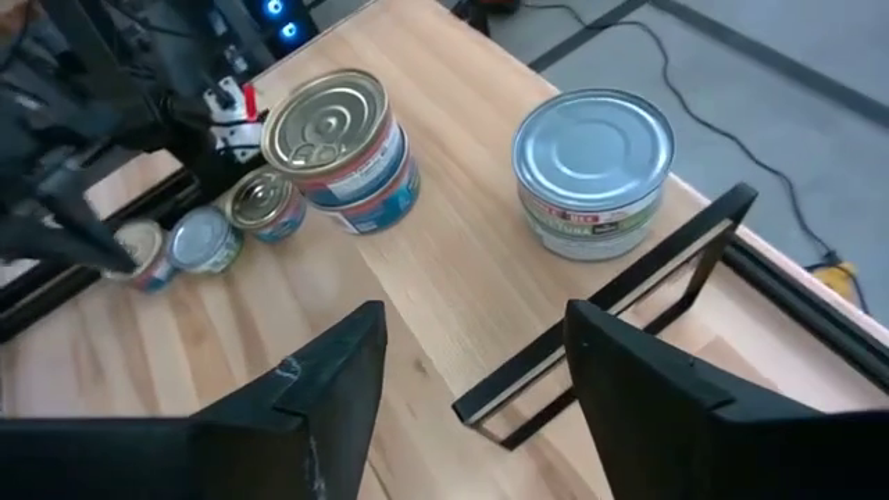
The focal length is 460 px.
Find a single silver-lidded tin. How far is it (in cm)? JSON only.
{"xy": [595, 165], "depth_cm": 24.1}
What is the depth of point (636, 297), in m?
0.255
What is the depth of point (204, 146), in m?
0.562
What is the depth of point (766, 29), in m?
1.585
